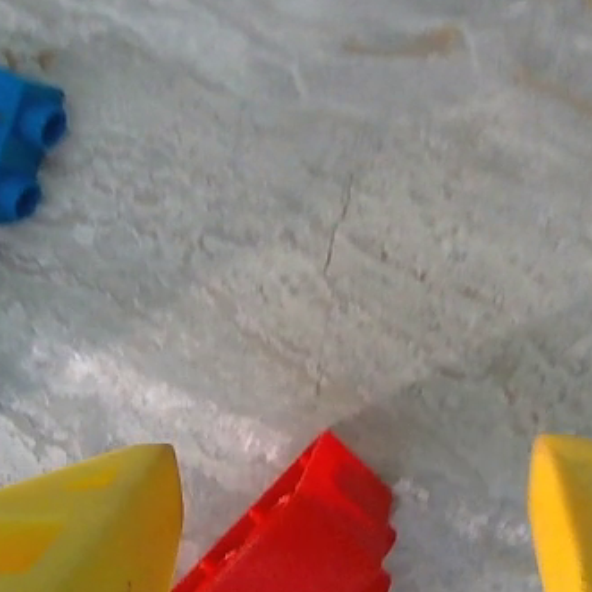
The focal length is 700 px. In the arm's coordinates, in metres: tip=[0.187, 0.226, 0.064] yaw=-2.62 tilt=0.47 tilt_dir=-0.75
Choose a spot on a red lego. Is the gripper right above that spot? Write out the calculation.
Red lego: at (292, 549)
Going straight down, the gripper lands at: (391, 384)
Error right in the picture ≈ -0.015 m
Error up in the picture ≈ -0.022 m
Picture right, in the arm's axes = (cos(yaw), sin(yaw)) = (cos(-2.62), sin(-2.62)) = (-0.867, -0.498)
Picture up, in the arm's axes = (-sin(yaw), cos(yaw)) = (0.498, -0.867)
Move = error right × picture right + error up × picture up = -0.015 × (-0.867, -0.498) + (-0.022) × (0.498, -0.867) = (0.002, 0.027) m
Goal = tip + move = (0.187, 0.226) + (0.002, 0.027) = (0.189, 0.253) m
Distance to move = √(0.002² + 0.027²) = 0.027 m
Lined up (within 0.02 m)? 0.027 ≥ 0.02, so no
